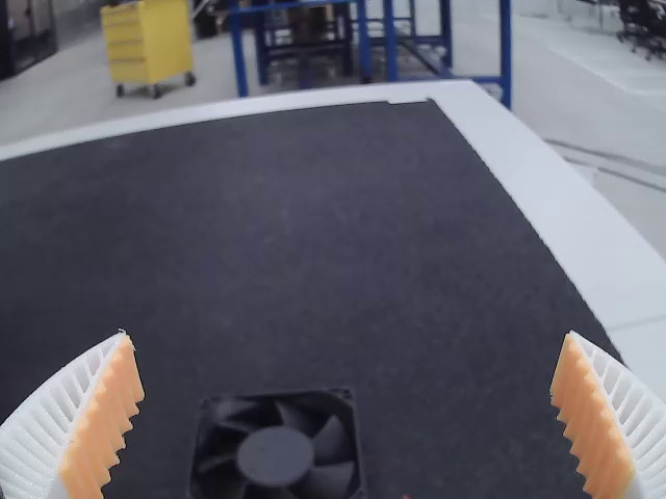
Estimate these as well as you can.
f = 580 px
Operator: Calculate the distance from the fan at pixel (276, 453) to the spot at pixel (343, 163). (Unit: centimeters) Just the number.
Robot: 49.2
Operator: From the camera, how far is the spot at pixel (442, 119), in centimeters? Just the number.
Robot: 87.3
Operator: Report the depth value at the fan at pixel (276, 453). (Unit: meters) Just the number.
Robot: 0.292
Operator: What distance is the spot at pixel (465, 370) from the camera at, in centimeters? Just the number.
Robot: 38.1
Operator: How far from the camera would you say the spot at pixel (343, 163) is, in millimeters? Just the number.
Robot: 725
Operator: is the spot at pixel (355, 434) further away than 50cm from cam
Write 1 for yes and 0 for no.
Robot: 0
